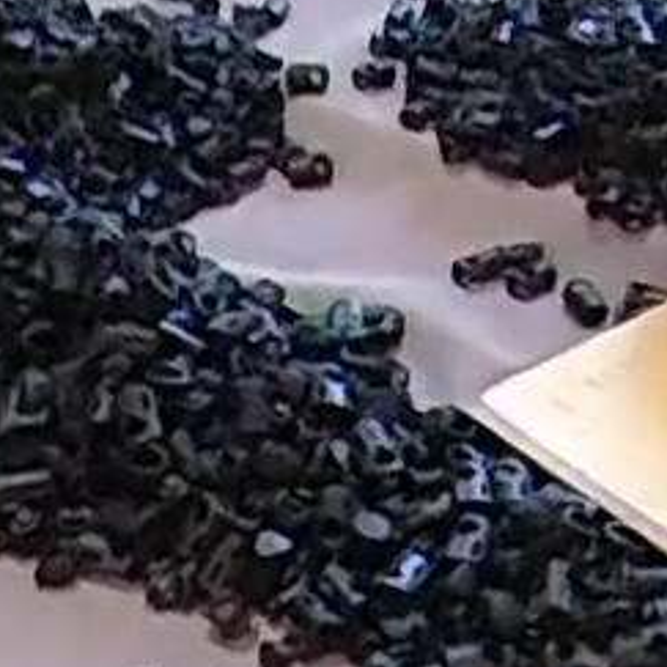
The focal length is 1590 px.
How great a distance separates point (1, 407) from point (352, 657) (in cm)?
15.0

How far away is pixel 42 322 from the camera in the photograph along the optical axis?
0.55 m

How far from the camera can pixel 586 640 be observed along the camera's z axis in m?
0.46

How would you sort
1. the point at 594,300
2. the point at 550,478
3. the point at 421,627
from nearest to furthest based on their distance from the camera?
the point at 421,627
the point at 550,478
the point at 594,300

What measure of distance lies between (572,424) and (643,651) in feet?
0.33

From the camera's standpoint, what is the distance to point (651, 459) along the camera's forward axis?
524mm

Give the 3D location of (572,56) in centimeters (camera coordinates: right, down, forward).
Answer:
(10.6, -12.3, 69.7)

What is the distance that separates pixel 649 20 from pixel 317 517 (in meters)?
0.33

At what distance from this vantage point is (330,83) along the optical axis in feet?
2.40

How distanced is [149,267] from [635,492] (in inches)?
7.07

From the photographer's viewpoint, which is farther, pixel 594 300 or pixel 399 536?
pixel 594 300

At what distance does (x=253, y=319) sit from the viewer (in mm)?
546

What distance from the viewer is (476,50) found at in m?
0.71

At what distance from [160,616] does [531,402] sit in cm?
14.7

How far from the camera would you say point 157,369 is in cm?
51.5

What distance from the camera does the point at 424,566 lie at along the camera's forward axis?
0.47 m

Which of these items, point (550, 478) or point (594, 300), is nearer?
point (550, 478)

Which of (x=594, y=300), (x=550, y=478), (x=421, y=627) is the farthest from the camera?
(x=594, y=300)

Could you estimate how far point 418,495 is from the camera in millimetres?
492

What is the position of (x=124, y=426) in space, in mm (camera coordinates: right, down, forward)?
(-64, 29, 500)

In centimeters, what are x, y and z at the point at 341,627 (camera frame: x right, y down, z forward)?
(0.3, 8.4, 46.1)

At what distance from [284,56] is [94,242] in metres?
0.22
